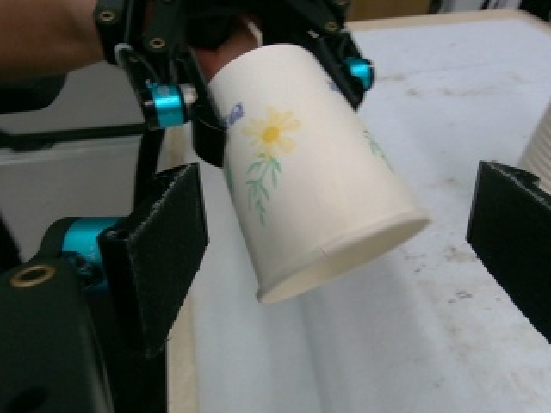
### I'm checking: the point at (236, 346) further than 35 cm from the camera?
nope

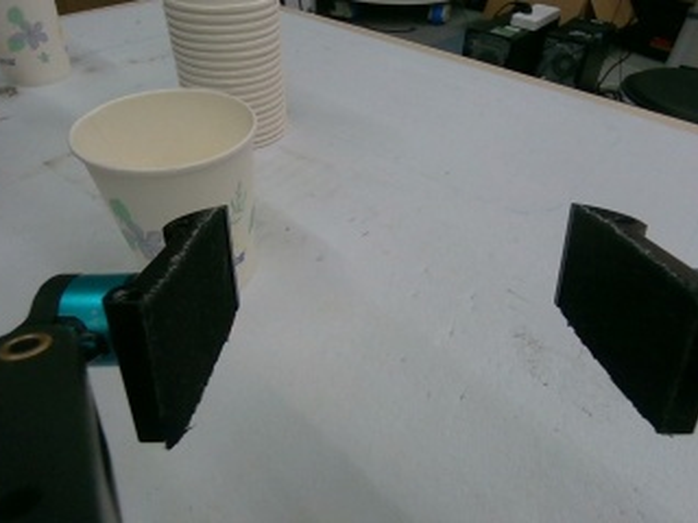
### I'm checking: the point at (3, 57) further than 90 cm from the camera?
nope

